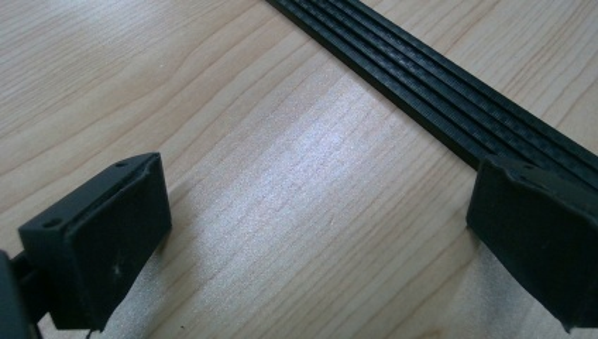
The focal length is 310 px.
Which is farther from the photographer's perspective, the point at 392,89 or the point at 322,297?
the point at 392,89

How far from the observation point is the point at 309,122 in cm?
10.8

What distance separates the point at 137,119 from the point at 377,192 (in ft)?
0.28

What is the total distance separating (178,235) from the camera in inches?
3.62

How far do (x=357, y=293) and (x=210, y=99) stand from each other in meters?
0.08

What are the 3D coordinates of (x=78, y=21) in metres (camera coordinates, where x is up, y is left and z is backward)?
(0.061, 0.091, -0.125)

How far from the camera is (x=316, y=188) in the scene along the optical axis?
98 mm

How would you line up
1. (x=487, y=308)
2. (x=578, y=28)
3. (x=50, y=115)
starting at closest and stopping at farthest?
(x=487, y=308) < (x=50, y=115) < (x=578, y=28)

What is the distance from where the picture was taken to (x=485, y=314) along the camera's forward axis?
8.5cm

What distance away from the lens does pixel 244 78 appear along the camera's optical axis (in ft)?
0.38

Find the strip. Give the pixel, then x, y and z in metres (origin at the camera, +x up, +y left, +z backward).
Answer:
(436, 85), at (0.030, -0.050, -0.110)

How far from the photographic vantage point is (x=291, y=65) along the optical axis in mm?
118

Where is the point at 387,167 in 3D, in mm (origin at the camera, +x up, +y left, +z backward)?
(1, -30, -102)

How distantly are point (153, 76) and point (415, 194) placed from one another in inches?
4.07

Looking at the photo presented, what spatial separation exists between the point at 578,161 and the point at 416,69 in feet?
0.20

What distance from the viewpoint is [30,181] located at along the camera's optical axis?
9.8 centimetres

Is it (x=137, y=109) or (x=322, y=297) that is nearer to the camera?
(x=322, y=297)

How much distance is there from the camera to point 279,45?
0.399ft
